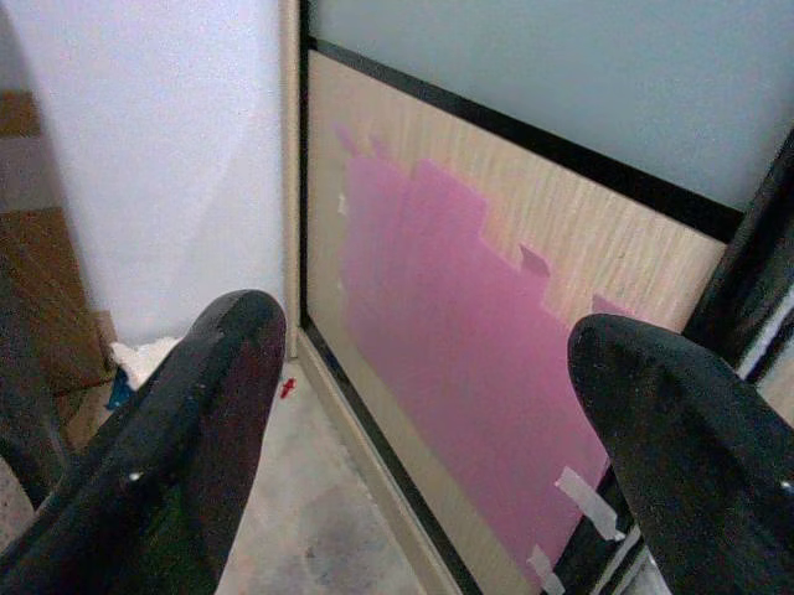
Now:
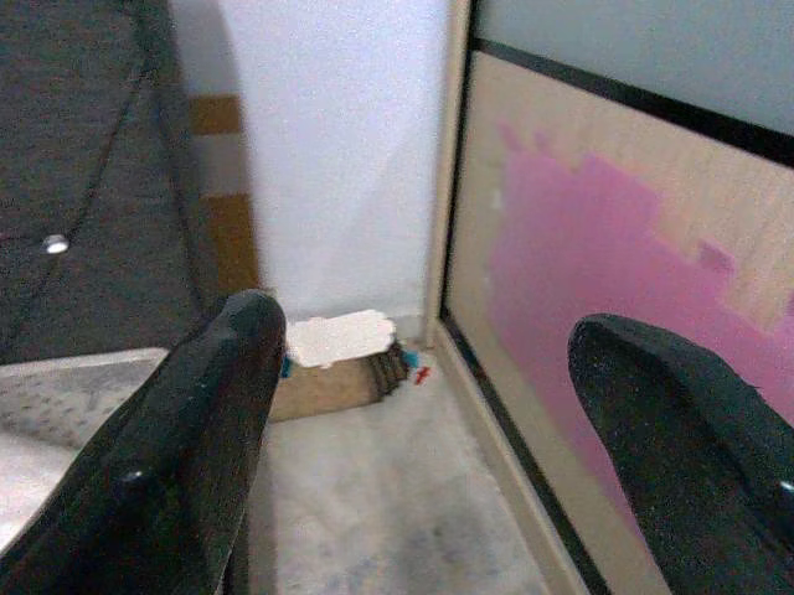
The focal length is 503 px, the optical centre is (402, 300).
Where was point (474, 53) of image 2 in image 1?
[308, 52]
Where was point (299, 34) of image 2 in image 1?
[105, 24]
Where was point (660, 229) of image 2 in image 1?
[487, 235]
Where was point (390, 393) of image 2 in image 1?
hidden
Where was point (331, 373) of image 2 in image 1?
hidden
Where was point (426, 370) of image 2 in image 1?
[291, 381]
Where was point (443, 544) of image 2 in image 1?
[317, 566]
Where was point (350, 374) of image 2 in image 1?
hidden
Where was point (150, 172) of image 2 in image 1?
out of view
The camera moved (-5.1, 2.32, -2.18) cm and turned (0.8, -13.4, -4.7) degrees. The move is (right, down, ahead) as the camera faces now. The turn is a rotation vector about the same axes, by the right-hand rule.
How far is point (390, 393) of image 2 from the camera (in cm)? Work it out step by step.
In image 1: hidden, so can't triangulate
Estimated depth ~ 106.1 cm
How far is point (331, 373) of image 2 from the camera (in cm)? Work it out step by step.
In image 1: hidden, so can't triangulate
Estimated depth ~ 100.3 cm
